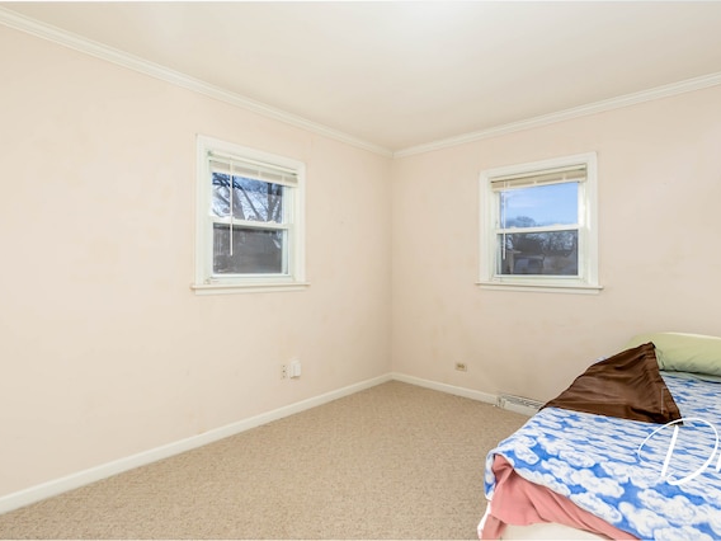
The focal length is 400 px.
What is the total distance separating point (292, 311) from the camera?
3372 millimetres

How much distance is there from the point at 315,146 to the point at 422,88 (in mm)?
1146

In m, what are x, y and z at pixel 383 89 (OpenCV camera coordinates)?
(0.17, -1.29, 2.81)

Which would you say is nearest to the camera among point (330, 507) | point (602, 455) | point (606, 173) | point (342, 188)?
point (602, 455)

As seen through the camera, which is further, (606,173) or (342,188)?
(342,188)

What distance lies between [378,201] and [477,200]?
105cm

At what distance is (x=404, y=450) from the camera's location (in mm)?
2641

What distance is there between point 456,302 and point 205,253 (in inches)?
90.7

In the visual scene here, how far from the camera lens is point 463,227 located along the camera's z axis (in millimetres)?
3765

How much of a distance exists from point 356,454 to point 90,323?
1784 mm

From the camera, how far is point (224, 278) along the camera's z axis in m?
2.98

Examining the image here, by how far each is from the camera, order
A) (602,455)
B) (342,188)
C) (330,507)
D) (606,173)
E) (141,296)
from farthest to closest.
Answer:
(342,188) → (606,173) → (141,296) → (330,507) → (602,455)

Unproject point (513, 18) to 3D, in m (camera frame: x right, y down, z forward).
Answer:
(0.78, -1.28, 1.99)

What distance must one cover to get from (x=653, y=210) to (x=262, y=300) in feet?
9.74

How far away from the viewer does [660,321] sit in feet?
9.02

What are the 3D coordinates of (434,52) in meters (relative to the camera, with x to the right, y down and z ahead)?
(0.44, -1.28, 2.32)

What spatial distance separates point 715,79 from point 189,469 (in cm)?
416

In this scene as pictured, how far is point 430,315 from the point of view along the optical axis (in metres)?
4.03

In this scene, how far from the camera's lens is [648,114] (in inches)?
110

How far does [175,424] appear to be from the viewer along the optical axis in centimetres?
266

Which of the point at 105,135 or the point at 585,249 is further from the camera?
the point at 585,249

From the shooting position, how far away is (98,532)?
73.0 inches

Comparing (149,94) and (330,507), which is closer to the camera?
(330,507)
